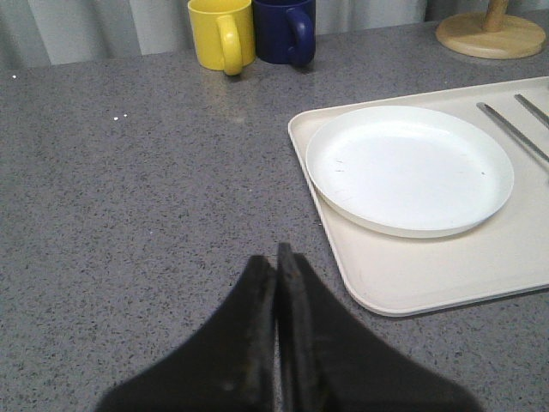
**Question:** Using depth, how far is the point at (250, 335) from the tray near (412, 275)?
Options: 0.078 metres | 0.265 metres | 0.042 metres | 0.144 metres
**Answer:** 0.265 metres

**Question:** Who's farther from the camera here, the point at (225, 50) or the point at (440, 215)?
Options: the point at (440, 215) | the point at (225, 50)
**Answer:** the point at (225, 50)

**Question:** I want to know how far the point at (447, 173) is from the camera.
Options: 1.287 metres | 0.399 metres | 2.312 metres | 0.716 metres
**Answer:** 0.399 metres

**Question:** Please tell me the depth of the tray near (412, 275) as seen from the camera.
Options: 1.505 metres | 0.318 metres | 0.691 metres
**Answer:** 0.318 metres

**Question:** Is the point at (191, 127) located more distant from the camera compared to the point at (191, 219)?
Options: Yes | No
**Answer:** Yes

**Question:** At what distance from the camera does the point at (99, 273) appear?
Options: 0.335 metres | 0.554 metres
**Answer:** 0.335 metres

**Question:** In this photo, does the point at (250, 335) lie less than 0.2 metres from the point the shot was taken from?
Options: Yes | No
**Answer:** Yes

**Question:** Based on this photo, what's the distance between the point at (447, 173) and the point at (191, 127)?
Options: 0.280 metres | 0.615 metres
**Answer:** 0.280 metres

